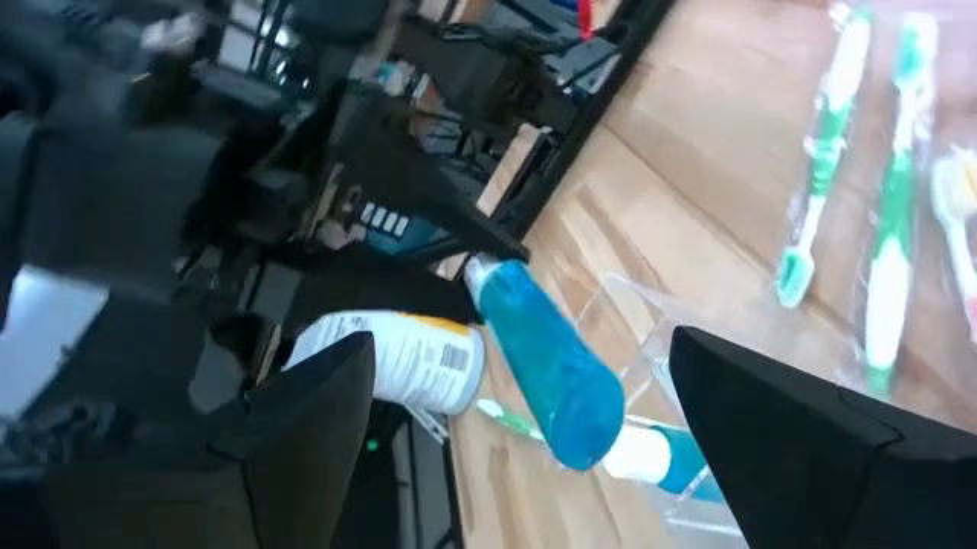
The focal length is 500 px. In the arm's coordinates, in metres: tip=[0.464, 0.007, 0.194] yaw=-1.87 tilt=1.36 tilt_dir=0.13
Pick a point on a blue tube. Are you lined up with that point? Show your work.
Blue tube: pixel (571, 388)
Going straight down, the gripper lands at: (632, 386)
Error right in the image ≈ -0.010 m
Error up in the image ≈ 0.001 m
Image right, in the arm's axes = (cos(yaw), sin(yaw)) = (cos(-1.87), sin(-1.87)) = (-0.295, -0.956)
Image up, in the arm's axes = (-sin(yaw), cos(yaw)) = (0.956, -0.295)
Move = error right × image right + error up × image up = -0.010 × (-0.295, -0.956) + 0.001 × (0.956, -0.295) = (0.004, 0.009) m
Target = tip + move = (0.464, 0.007) + (0.004, 0.009) = (0.468, 0.016) m
Length of the move = √(0.004² + 0.009²) = 0.010 m
Lined up (within 0.02 m)? 0.010 < 0.02, so yes
